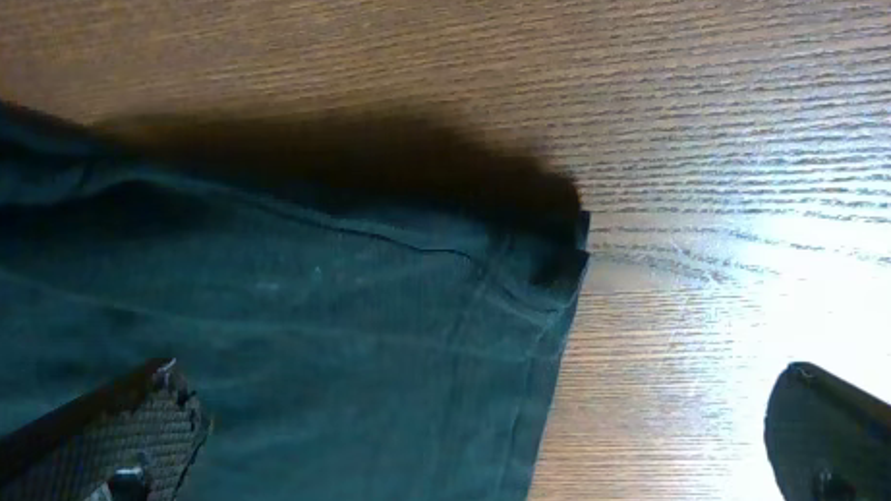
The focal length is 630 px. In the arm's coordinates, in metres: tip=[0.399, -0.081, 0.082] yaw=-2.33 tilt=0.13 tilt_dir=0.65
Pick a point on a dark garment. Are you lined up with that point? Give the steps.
Dark garment: pixel (358, 316)
Where the gripper would land: (521, 159)
Offset right in the picture ≈ -0.051 m
Offset up in the picture ≈ -0.057 m
Picture right, in the arm's axes = (cos(yaw), sin(yaw)) = (cos(-2.33), sin(-2.33)) = (-0.688, -0.725)
Picture up, in the arm's axes = (-sin(yaw), cos(yaw)) = (0.725, -0.688)
Move = offset right × picture right + offset up × picture up = -0.051 × (-0.688, -0.725) + (-0.057) × (0.725, -0.688) = (-0.006, 0.076) m
Goal = tip + move = (0.399, -0.081) + (-0.006, 0.076) = (0.393, -0.005) m
Distance to move = √((-0.006)² + 0.076²) = 0.076 m
Lined up (within 0.02 m)? 0.076 ≥ 0.02, so no
